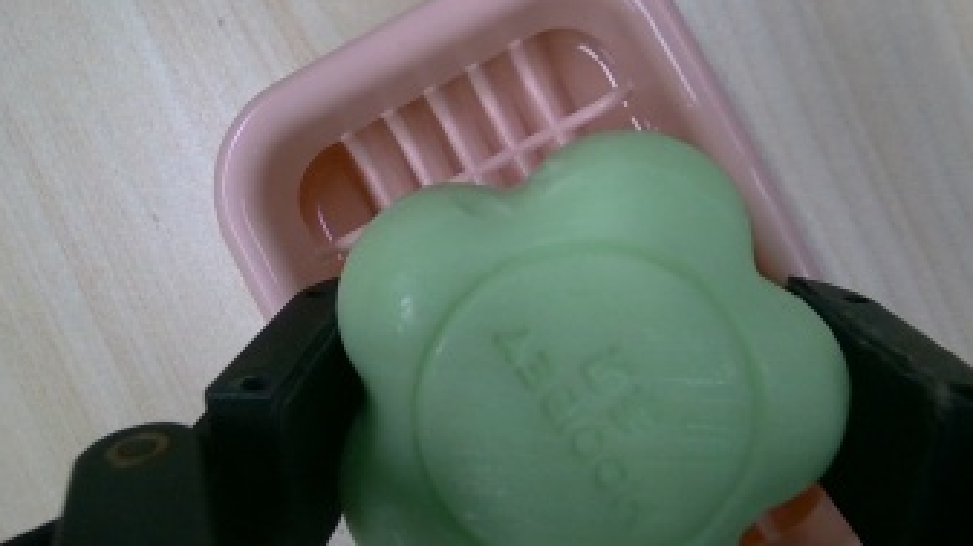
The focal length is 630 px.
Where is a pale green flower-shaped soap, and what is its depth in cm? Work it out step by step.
Position in the image: (604, 408)
Edges: (362, 374), (844, 374)
Apparent span = 844 - 362 = 482 px
Actual span ≈ 5.7 cm
Distance from the camera = focal length × actual span / apparent span = 630 × 5.7 / 482 = 7.5 cm
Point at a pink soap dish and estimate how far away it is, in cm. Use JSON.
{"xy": [550, 56], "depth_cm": 11.5}
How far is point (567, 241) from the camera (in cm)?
6.9
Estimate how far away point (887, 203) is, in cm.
13.1
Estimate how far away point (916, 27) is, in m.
0.130
